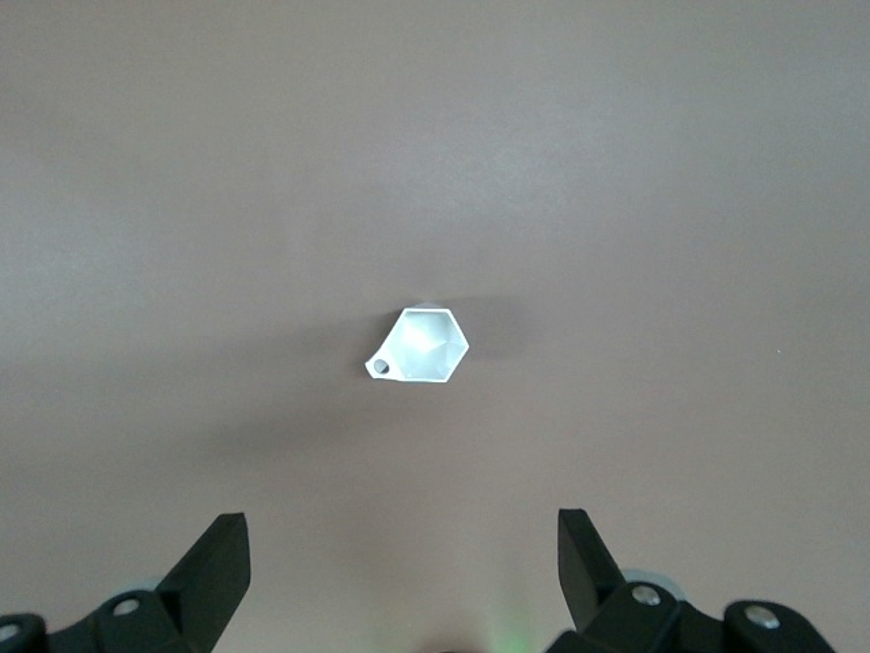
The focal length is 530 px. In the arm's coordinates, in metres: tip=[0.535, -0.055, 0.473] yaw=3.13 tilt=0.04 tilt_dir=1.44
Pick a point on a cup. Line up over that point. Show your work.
Cup: at (423, 347)
Where the gripper would land: (426, 321)
Error right in the image ≈ -0.004 m
Error up in the image ≈ -0.027 m
Image right, in the arm's axes = (cos(yaw), sin(yaw)) = (cos(3.13), sin(3.13)) = (-1.000, 0.012)
Image up, in the arm's axes = (-sin(yaw), cos(yaw)) = (-0.012, -1.000)
Move = error right × image right + error up × image up = -0.004 × (-1.000, 0.012) + (-0.027) × (-0.012, -1.000) = (0.004, 0.027) m
Goal = tip + move = (0.535, -0.055) + (0.004, 0.027) = (0.539, -0.028) m
Length of the move = √(0.004² + 0.027²) = 0.027 m
Lined up to begin with (within 0.02 m)? 0.027 ≥ 0.02, so no
